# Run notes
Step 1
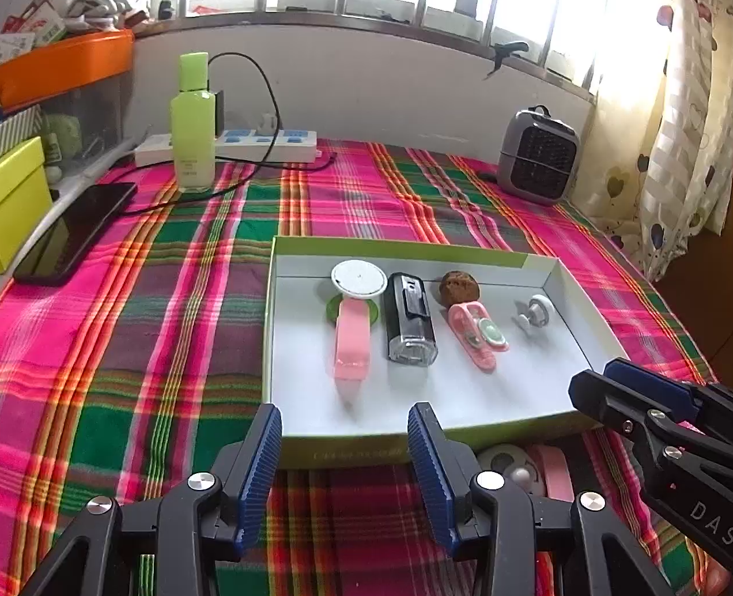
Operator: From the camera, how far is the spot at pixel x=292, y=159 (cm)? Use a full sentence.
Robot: The estimated depth of the spot at pixel x=292, y=159 from the camera is 43.3 centimetres.
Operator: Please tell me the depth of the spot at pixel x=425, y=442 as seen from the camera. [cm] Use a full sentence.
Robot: The camera sees the spot at pixel x=425, y=442 at a depth of 9.5 centimetres.
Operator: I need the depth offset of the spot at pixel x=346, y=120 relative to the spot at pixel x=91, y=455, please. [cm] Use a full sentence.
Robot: The depth of the spot at pixel x=346, y=120 exceeds that of the spot at pixel x=91, y=455 by 46.6 centimetres.
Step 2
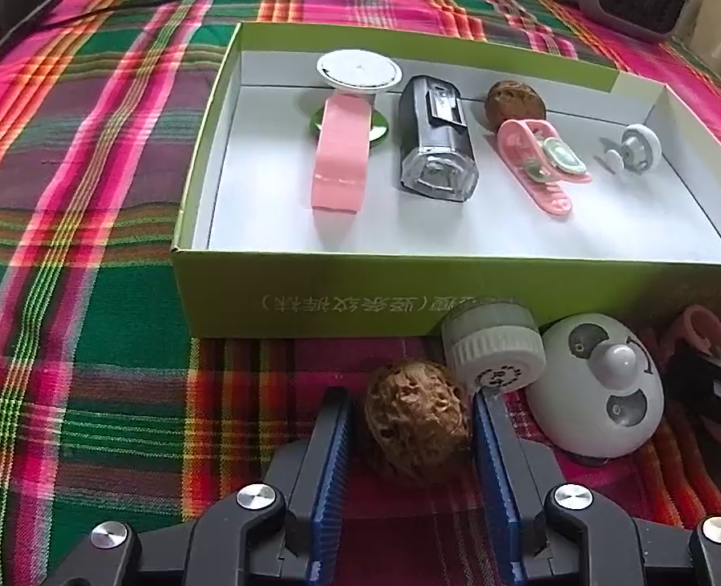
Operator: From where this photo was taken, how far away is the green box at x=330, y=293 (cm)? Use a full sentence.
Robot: The distance between the lens and the green box at x=330, y=293 is 12.5 centimetres.
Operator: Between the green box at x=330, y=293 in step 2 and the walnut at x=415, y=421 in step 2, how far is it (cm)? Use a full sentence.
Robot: Measured in 3D, the distance from the walnut at x=415, y=421 in step 2 to the green box at x=330, y=293 in step 2 is 3.9 centimetres.
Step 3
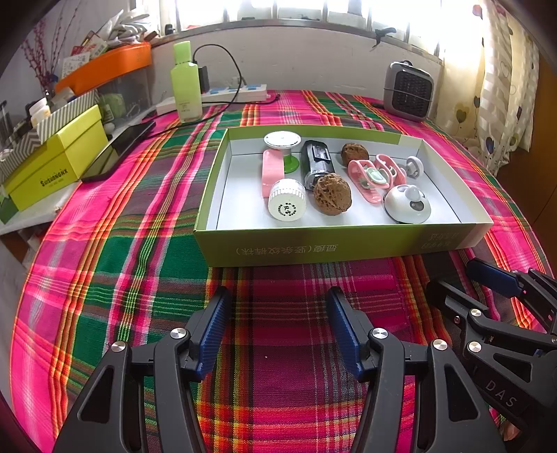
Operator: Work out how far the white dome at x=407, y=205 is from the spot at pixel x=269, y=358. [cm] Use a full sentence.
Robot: The direct distance between the white dome at x=407, y=205 and the spot at pixel x=269, y=358 works out to 15.2 centimetres.
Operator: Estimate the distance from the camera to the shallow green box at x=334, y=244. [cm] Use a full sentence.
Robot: Measured from the camera, the shallow green box at x=334, y=244 is 12.3 centimetres away.
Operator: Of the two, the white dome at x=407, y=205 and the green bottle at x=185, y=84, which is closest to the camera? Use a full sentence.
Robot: Of the white dome at x=407, y=205 and the green bottle at x=185, y=84, the camera is closer to the white dome.
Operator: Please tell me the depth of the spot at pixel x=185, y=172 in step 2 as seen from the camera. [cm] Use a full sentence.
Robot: The photo places the spot at pixel x=185, y=172 in step 2 at a depth of 18.1 centimetres.
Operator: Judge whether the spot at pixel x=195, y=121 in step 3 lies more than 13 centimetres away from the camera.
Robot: Yes.
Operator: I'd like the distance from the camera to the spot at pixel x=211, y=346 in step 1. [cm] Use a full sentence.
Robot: The distance between the lens and the spot at pixel x=211, y=346 in step 1 is 19.9 centimetres.
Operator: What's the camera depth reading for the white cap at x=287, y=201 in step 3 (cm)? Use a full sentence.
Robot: The white cap at x=287, y=201 in step 3 has a depth from the camera of 14.7 centimetres.
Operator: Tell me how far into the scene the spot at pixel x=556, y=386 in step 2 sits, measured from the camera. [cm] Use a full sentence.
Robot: The depth of the spot at pixel x=556, y=386 in step 2 is 12.9 centimetres.
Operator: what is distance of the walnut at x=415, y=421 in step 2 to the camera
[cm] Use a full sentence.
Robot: The photo places the walnut at x=415, y=421 in step 2 at a depth of 10.5 centimetres.
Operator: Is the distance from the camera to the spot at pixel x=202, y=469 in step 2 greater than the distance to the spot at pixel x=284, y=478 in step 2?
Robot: Yes.
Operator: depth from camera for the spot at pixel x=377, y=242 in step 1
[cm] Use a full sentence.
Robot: The distance between the lens and the spot at pixel x=377, y=242 in step 1 is 24.9 centimetres.
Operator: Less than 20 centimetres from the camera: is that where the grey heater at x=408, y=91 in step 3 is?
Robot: No.
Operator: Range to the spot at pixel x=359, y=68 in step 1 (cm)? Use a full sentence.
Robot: From the lens, the spot at pixel x=359, y=68 in step 1 is about 53.7 centimetres away.
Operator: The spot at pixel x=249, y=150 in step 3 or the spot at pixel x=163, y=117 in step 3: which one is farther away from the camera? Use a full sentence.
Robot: Of the spot at pixel x=249, y=150 in step 3 and the spot at pixel x=163, y=117 in step 3, the one with the larger depth is the spot at pixel x=163, y=117 in step 3.
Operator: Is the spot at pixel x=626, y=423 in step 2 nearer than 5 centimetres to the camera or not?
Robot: No.
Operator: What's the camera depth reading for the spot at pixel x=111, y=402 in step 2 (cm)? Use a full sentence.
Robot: From where the picture was taken, the spot at pixel x=111, y=402 in step 2 is about 12.4 centimetres away.
